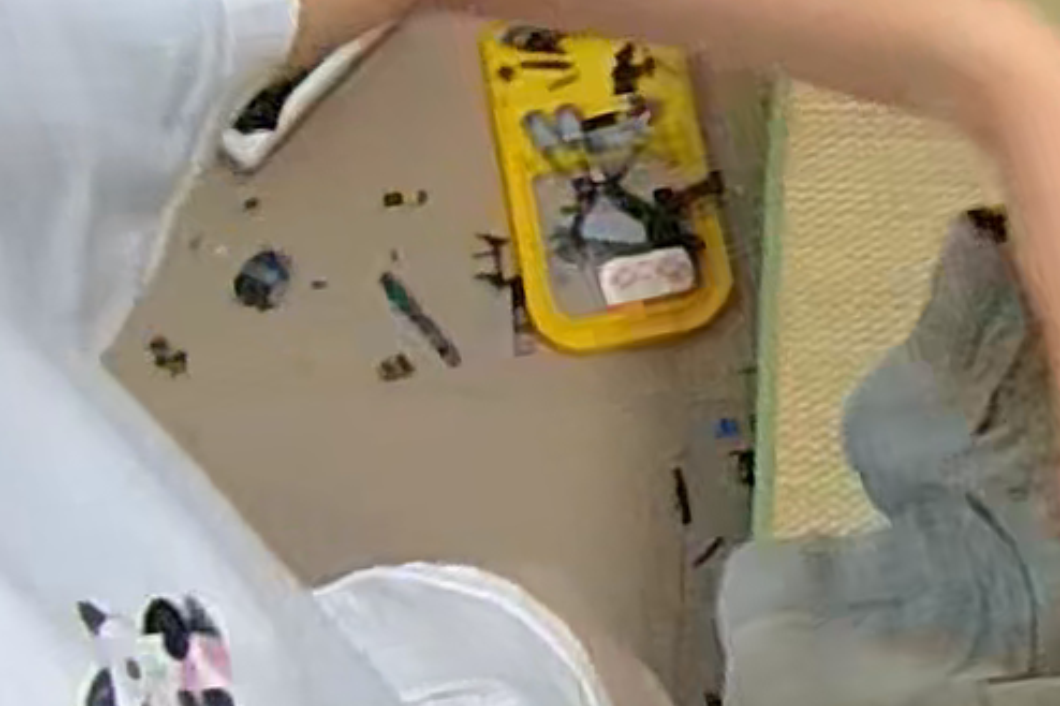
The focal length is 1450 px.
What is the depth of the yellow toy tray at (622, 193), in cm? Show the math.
Opposite edges: (584, 36), (637, 350)
Actual size ≈ 34.3 cm
Apparent size = √((637 - 584)² + (350 - 36)²) = 318 px
Distance = focal length · actual size / apparent size = 1450 · 34.3 / 318 = 156.4 cm
